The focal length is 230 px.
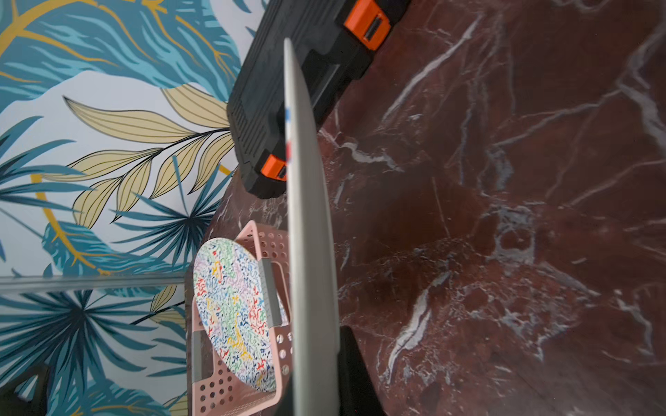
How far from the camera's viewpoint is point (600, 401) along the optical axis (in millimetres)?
144

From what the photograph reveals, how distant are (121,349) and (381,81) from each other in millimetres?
982

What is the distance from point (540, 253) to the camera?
0.569 feet

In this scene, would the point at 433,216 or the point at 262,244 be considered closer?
the point at 433,216

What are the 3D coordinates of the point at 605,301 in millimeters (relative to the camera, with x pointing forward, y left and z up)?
(149, -177, -57)

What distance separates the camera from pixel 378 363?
253 mm

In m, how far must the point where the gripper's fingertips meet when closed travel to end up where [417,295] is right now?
0.168

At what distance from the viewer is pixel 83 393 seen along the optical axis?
0.612 metres

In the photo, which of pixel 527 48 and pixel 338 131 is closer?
pixel 527 48

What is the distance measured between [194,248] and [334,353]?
3.046 ft

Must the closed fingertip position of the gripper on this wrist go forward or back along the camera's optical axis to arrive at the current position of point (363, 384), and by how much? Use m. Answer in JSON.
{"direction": "back", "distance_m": 0.030}

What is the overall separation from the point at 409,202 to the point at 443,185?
38mm

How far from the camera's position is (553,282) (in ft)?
0.545

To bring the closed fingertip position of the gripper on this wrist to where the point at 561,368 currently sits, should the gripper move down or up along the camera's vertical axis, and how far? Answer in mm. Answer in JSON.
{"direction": "down", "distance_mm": 53}

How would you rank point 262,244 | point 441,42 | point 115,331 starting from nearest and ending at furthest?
point 441,42, point 262,244, point 115,331

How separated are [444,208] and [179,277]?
3.314 ft

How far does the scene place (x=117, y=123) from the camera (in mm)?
509

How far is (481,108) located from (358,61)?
16.8cm

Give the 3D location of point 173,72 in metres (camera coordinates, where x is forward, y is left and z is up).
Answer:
(0.487, 0.321, 0.255)

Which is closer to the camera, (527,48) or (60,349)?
(527,48)

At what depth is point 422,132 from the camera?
255mm

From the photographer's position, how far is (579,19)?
0.581ft

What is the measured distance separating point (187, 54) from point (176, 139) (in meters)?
0.188

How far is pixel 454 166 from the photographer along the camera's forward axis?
225 mm

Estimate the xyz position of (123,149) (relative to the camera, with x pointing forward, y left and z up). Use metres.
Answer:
(0.547, 0.477, 0.120)

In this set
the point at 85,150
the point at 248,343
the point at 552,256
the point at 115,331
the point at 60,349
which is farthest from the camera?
the point at 115,331

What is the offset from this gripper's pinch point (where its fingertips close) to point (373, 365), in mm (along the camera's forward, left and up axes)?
(162, -50, -114)
